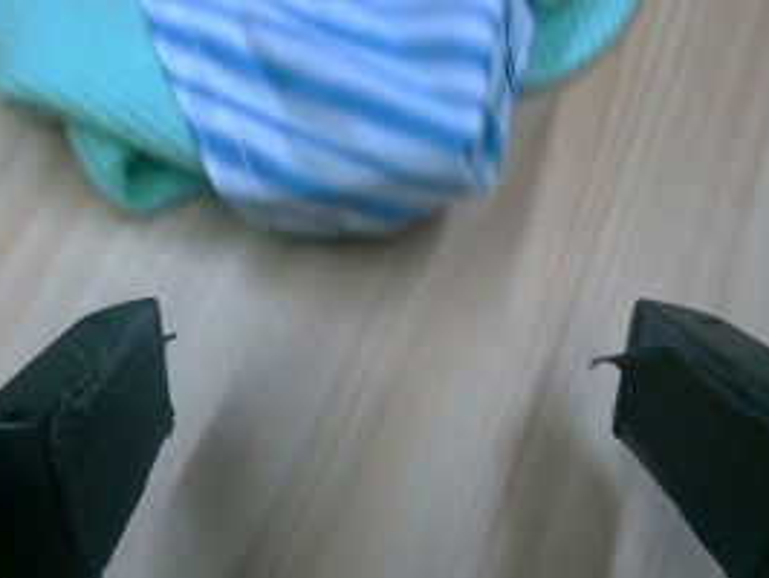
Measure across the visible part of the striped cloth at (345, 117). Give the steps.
True span ≈ 5.8 cm
Edge pixels: (186, 117), (510, 117)
Apparent span = 510 - 186 = 324 px
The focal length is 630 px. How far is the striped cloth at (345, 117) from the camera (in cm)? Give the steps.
Depth = focal length · true span / apparent span = 630 · 5.8 / 324 = 11.3 cm
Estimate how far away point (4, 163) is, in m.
0.14
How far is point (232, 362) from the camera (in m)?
0.12
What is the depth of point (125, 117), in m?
0.12
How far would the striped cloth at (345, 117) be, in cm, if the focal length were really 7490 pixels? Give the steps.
Depth = focal length · true span / apparent span = 7490 · 5.8 / 324 = 134.1 cm
